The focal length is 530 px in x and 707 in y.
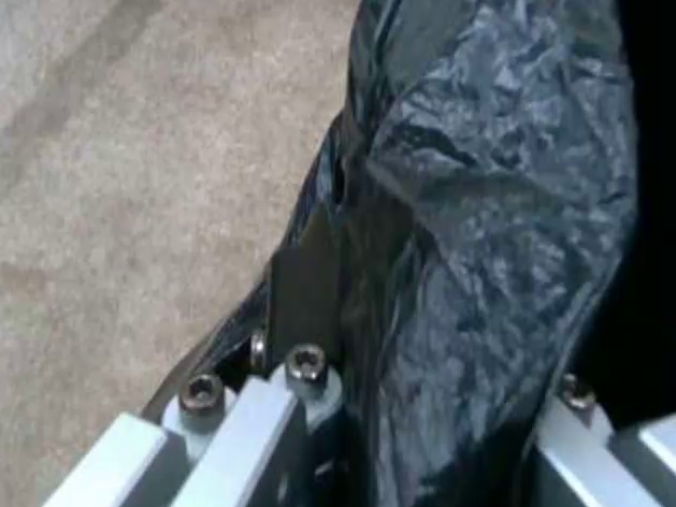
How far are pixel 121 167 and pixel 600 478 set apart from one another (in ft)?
1.590

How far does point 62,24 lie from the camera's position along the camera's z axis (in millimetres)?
561

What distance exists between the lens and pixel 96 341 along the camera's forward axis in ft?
1.328

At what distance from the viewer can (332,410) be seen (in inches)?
3.67

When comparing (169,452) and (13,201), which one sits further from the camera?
(13,201)

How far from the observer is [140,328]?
417 millimetres

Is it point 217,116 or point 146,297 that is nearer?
point 146,297

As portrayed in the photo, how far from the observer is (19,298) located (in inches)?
16.05

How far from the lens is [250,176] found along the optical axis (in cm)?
51.0

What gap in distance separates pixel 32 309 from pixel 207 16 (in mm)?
332

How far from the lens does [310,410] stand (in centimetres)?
9.4

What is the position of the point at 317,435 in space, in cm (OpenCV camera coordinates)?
(-0.4, 2.4, 9.2)

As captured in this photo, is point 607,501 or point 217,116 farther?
point 217,116

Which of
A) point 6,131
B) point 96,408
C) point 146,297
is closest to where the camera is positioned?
point 96,408

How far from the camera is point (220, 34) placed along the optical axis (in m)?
0.599

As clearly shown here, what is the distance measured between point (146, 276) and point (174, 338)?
0.173ft

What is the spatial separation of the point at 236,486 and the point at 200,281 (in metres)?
0.389

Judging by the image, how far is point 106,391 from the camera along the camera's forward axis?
388 mm

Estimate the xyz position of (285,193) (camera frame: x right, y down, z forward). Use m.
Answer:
(-0.052, -0.044, 0.508)

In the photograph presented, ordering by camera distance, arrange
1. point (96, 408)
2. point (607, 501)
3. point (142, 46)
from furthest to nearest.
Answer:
point (142, 46), point (96, 408), point (607, 501)

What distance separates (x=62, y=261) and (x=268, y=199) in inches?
7.34

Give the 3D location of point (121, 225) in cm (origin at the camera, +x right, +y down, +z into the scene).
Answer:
(-19.4, -1.9, 45.8)

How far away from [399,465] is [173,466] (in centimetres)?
3.5
